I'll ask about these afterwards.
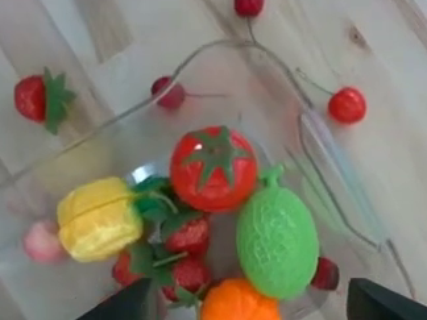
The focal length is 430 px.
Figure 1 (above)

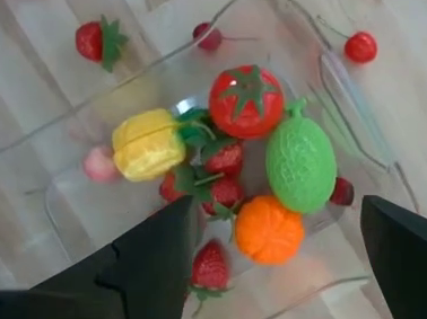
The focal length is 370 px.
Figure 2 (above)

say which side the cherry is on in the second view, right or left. right
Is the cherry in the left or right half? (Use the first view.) right
